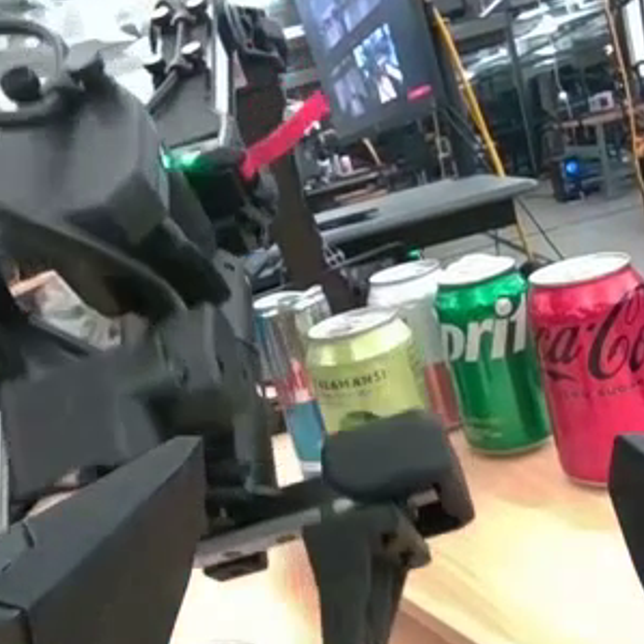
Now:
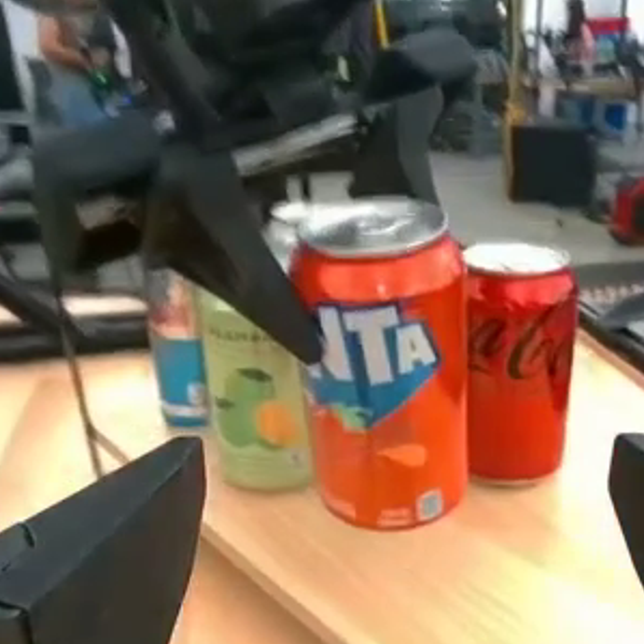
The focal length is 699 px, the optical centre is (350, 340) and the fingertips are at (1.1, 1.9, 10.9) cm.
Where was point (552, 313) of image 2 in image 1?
[620, 310]
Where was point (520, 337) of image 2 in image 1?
[594, 338]
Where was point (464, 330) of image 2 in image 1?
[538, 343]
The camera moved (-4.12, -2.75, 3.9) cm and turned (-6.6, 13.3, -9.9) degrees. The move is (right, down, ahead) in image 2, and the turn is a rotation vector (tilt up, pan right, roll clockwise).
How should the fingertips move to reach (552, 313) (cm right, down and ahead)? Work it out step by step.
Same point in image 1: (620, 310)
Lens distortion: small
With the camera's turn undone = (620, 310) rotated by (6.6, -13.3, 9.9) degrees = (456, 264)
Parallax in x = 456 - 552 = -96 px
Pixels from centre = 456 - 350 = 106 px
Depth = (focal length * move right - pixels from centre * move ahead) / parallax = (699 * (-4.12) - 106 * 3.9) / (-96) = (-2879.88 - 413.4) / (-96) = -3293.28 / (-96) = 34.3 cm
Right of the camera = (x - centre x) * depth / focal length = (552 - 350) * 34.3 / 699 = 9.9 cm
Down from the camera = (y - centre y) * depth / focal length = (313 - 340) * 34.3 / 699 = -1.3 cm
Offset = (right, down, depth) - fingertips = (9.9, -1.3, 34.3) - (1.1, 1.9, 10.9) = (8.8, -3.2, 23.4) cm
Is that point where the fingertips would close? no
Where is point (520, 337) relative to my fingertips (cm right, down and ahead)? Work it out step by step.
Same point in image 1: (594, 338)
Lens distortion: small
With the camera's turn undone = (594, 338) rotated by (6.6, -13.3, 9.9) degrees = (428, 286)
Parallax in x = 428 - 520 = -92 px
Pixels from centre = 428 - 350 = 78 px
Depth = (focal length * move right - pixels from centre * move ahead) / parallax = (699 * (-4.12) - 78 * 3.9) / (-92) = (-2879.88 - 304.2) / (-92) = -3184.08 / (-92) = 34.6 cm
Right of the camera = (x - centre x) * depth / focal length = (520 - 350) * 34.6 / 699 = 8.4 cm
Down from the camera = (y - centre y) * depth / focal length = (337 - 340) * 34.6 / 699 = -0.1 cm
Offset = (right, down, depth) - fingertips = (8.4, -0.1, 34.6) - (1.1, 1.9, 10.9) = (7.3, -2.0, 23.7) cm
Is that point where the fingertips would close? no
